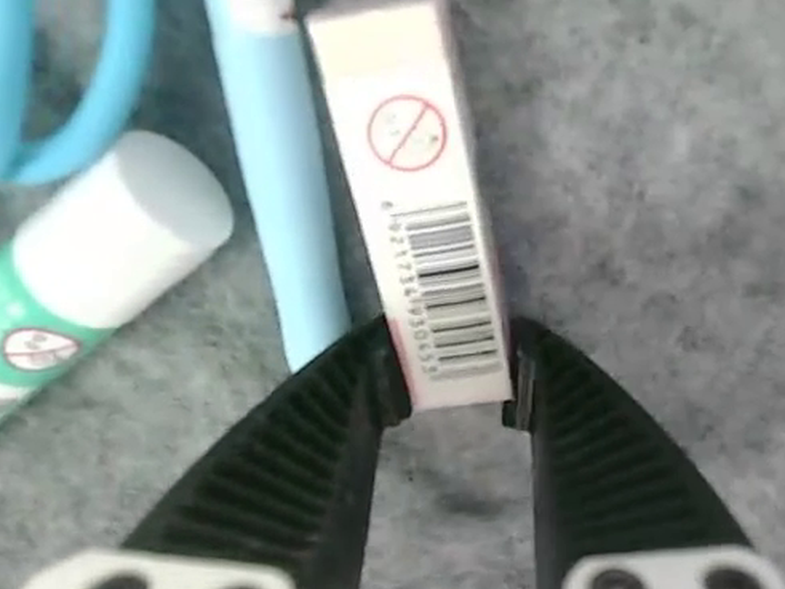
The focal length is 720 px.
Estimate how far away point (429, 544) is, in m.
0.140
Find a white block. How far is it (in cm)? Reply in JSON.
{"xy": [421, 244], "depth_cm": 9.9}
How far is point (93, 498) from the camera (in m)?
0.138
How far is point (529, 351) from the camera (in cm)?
11.2
